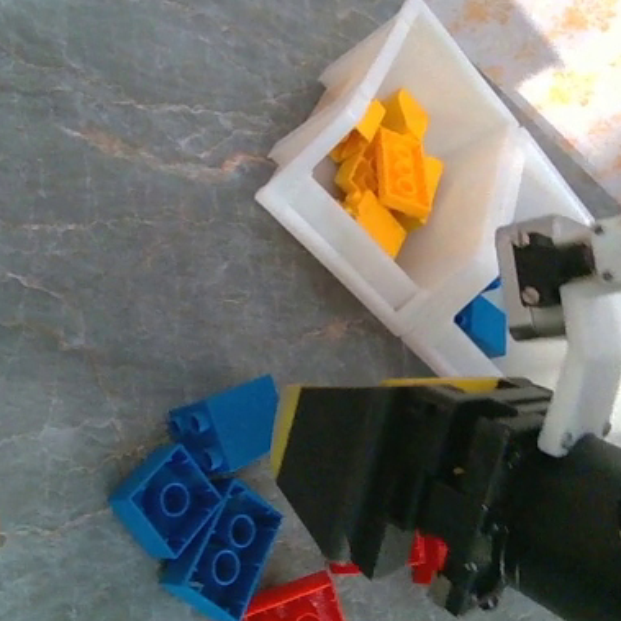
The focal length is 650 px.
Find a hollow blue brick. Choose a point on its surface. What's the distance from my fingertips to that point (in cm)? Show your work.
Where the fingertips would meet: at (300, 495), depth: about 9.4 cm
Hollow blue brick: at (225, 428), depth: about 27.3 cm
Forward = object depth - fingertip depth = 27.3 - 9.4 = 17.9 cm
Right of the fingertips: about -2.9 cm
Down from the fingertips: about 3.8 cm
Straight-line distance = sqrt(forward^2 + right^2 + down^2) = sqrt(17.9^2 + (-2.9)^2 + 3.8^2) = 18.5 cm
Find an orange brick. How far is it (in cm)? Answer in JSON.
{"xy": [403, 190], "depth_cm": 40.3}
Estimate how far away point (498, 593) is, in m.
0.20
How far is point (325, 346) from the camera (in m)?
0.37
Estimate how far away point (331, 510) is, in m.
0.20
